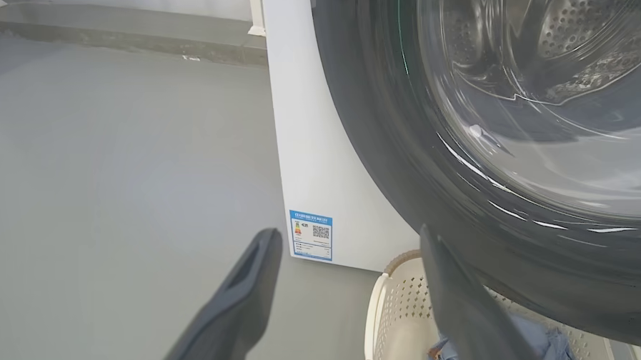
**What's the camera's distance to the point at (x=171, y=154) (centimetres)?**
From where the picture was taken, the point at (x=171, y=154) is about 82.8 cm away.

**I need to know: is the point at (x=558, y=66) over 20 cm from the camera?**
yes

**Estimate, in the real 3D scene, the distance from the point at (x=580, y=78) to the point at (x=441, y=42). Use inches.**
A straight line from the point at (x=580, y=78) to the point at (x=441, y=42) would be 6.4 in long.

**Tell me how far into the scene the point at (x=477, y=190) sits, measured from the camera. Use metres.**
In camera coordinates, the point at (x=477, y=190) has a depth of 0.376 m.

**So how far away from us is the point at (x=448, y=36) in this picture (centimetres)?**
The camera is separated from the point at (x=448, y=36) by 33.5 cm.

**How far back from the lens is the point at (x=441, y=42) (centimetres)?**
The point at (x=441, y=42) has a depth from the camera of 33.1 cm.

